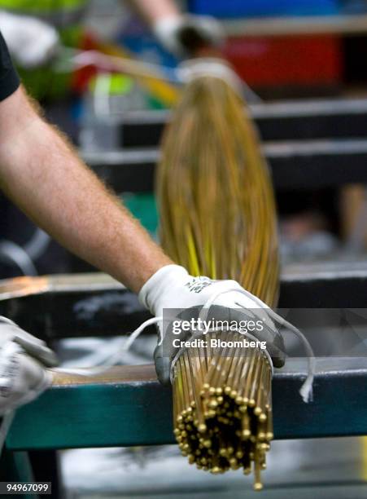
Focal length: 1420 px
the depth at the bundle of brass rod at (219, 249)? Give it in feet. Just the number.
7.6

Compute the norm of the vector from the glove cuff at (161, 287) to the bundle of brass rod at (219, 249). Give it in feet. Just the number.
1.4

From where this photo was taken, how far away is the glove cuff at (161, 287)? Give it in feet. Just the number.
6.2

Estimate the camera's range to the white work glove at (191, 306). Give it in feet. Just the number.
6.0

